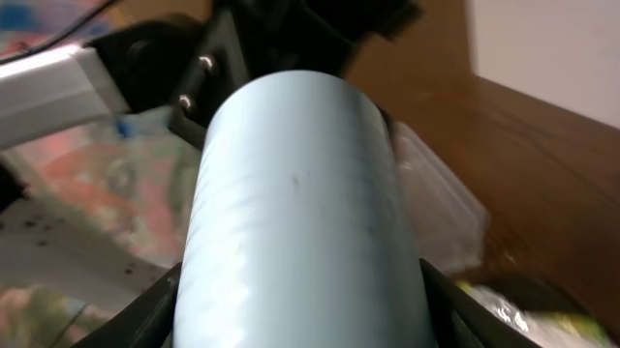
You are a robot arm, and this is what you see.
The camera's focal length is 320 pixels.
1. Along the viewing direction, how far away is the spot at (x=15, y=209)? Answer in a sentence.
The depth of the spot at (x=15, y=209) is 30.2 cm.
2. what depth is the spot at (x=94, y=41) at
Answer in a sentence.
The distance between the lens and the spot at (x=94, y=41) is 20.1 cm.
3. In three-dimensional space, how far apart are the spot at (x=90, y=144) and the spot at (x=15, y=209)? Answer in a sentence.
The spot at (x=90, y=144) and the spot at (x=15, y=209) are 64.1 cm apart.
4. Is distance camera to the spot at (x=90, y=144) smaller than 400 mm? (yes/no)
No
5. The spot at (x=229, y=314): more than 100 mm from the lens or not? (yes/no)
No
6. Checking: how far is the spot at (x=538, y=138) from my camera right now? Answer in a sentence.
The distance between the lens and the spot at (x=538, y=138) is 61.0 cm.
